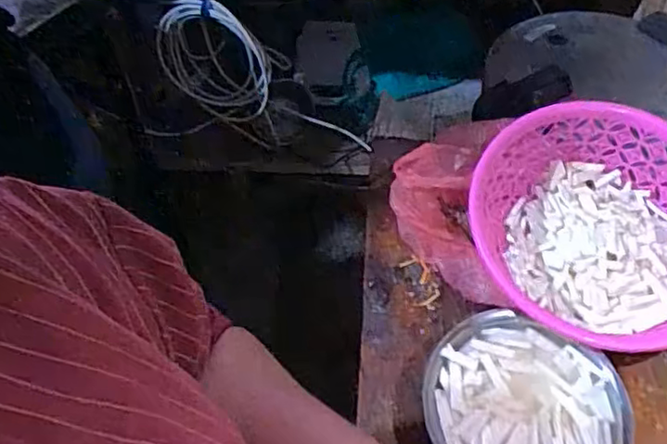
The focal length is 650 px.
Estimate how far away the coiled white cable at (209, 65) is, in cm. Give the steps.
Edges: (165, 12), (264, 111)
True span ≈ 34.1 cm
Apparent span = √((264 - 165)² + (111 - 12)²) = 140 px
Depth = focal length · true span / apparent span = 650 · 34.1 / 140 = 158.3 cm
